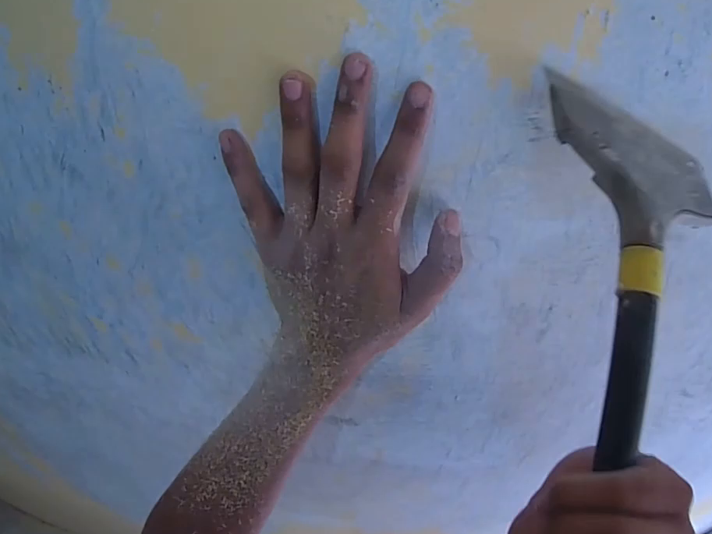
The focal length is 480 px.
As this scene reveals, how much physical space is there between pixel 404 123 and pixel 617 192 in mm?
103

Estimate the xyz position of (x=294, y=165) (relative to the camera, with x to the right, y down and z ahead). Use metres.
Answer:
(-0.031, -0.050, 0.235)

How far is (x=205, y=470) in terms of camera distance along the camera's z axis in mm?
304

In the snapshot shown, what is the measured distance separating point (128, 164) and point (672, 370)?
0.46 metres

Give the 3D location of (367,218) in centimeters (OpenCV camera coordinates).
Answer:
(0.6, -2.4, 23.9)

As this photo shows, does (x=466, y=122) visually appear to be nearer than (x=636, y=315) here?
No

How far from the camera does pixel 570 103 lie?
0.19m

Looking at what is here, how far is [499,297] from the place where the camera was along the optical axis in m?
0.30

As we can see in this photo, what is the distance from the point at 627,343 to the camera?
16.8 centimetres

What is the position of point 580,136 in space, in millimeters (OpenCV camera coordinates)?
(95, -56, 183)

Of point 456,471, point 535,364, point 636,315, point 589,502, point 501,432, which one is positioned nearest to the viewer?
point 589,502

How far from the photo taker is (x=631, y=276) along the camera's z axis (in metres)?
0.17

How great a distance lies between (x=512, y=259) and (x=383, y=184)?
105 millimetres

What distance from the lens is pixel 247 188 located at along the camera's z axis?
249mm

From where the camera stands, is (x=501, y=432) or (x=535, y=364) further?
(x=501, y=432)

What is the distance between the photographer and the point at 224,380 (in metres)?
0.40

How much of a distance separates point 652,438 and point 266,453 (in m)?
0.42

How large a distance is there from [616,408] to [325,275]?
0.16 meters

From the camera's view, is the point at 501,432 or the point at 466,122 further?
the point at 501,432

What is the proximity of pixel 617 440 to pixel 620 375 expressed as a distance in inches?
1.05

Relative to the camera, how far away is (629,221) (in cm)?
18.0

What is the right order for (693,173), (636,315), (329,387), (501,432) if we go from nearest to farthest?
(636,315)
(693,173)
(329,387)
(501,432)

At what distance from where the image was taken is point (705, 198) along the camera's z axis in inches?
7.37
